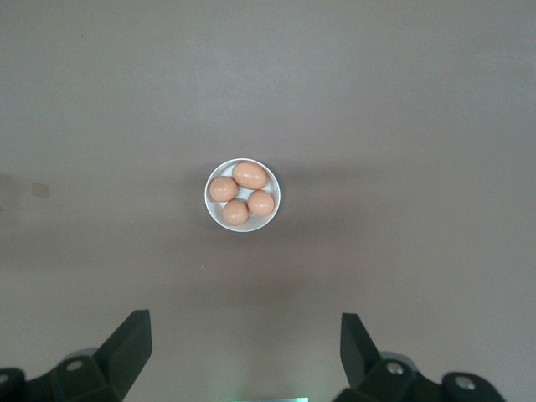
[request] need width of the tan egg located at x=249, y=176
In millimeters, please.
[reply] 56mm
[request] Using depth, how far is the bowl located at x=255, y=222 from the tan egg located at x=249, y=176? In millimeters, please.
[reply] 77mm
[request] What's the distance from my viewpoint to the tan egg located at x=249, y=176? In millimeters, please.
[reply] 510mm
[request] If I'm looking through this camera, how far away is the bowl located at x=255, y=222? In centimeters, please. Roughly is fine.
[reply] 53cm
